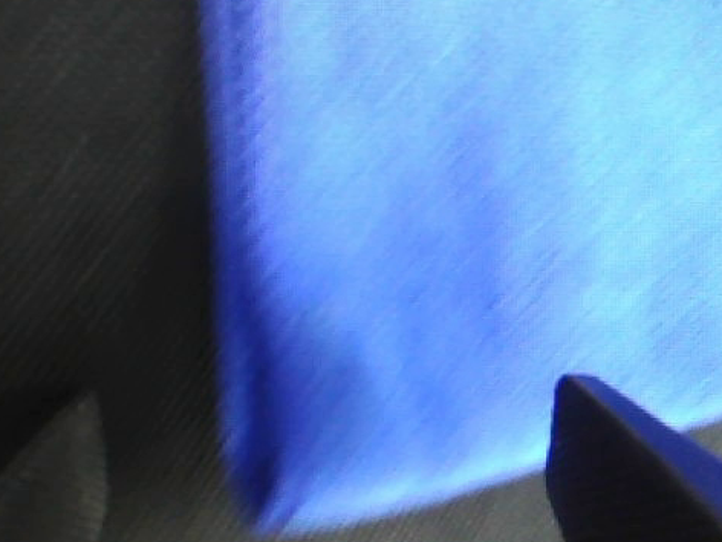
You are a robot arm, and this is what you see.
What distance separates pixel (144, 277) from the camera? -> 119 millimetres
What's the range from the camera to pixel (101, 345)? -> 118 millimetres
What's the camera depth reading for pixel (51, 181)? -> 111 millimetres
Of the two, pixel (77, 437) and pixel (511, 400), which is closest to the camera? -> pixel (77, 437)
